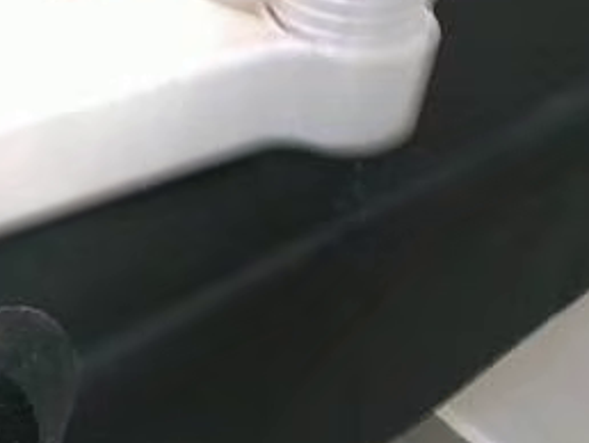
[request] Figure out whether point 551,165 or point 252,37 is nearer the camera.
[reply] Point 252,37.
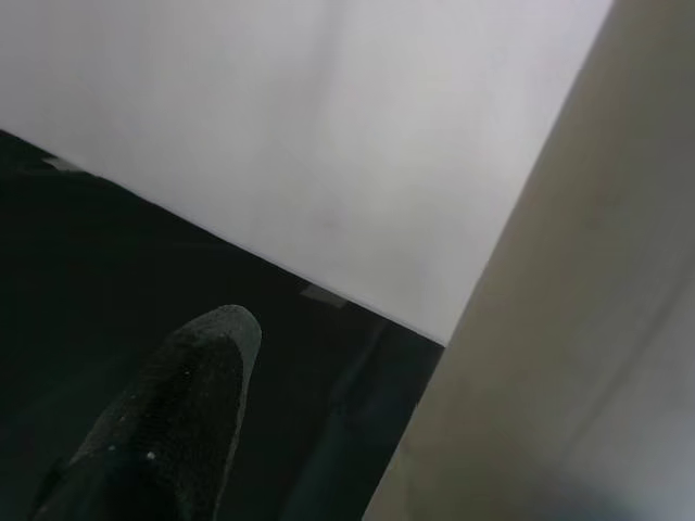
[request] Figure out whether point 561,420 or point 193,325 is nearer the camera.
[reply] Point 561,420.
